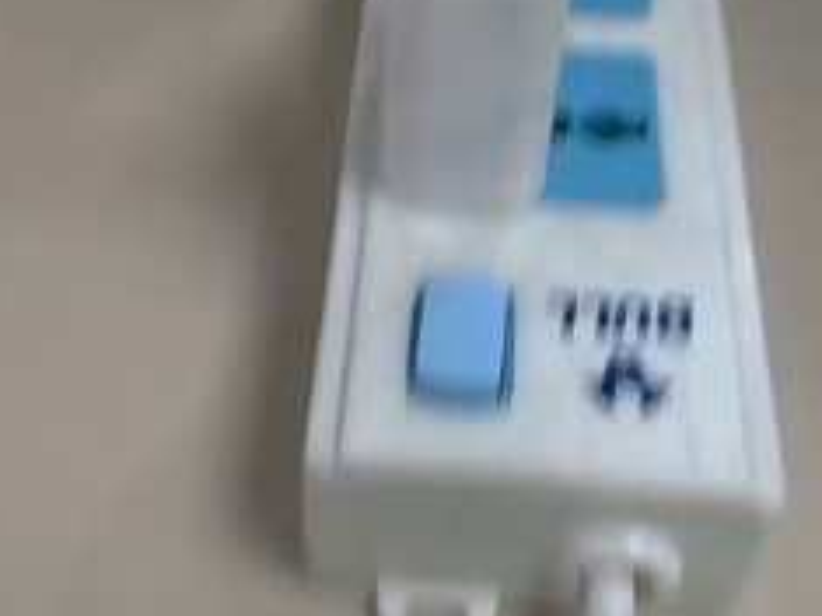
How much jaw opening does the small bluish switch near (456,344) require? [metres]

about 0.011 m

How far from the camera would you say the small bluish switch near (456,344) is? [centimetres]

about 15.4 cm

